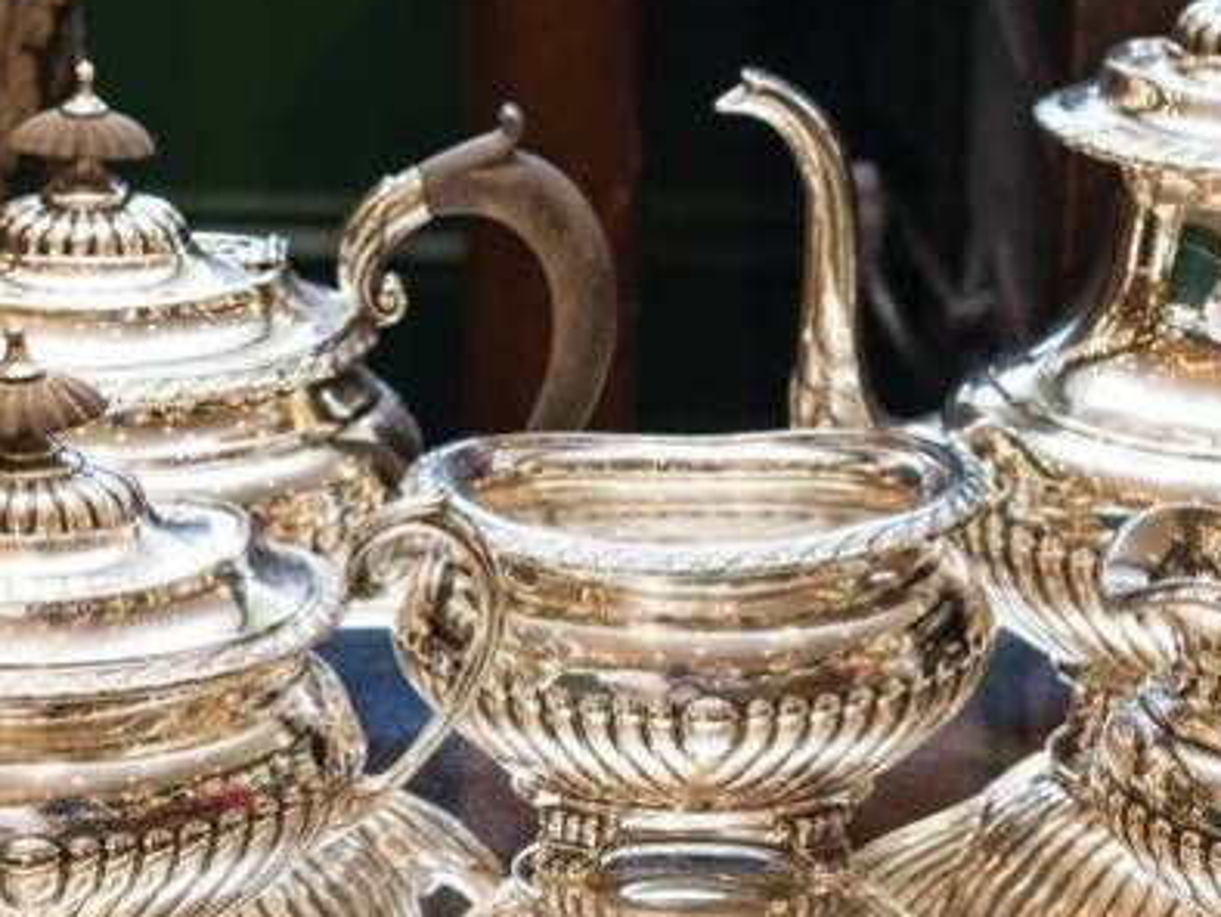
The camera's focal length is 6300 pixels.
the teapot spout at (822, 258) depth from viewpoint: 168 cm.
camera depth of the spot at pixel (1197, 286): 160 cm.
the domed lid at (26, 574) observed depth: 141 cm.
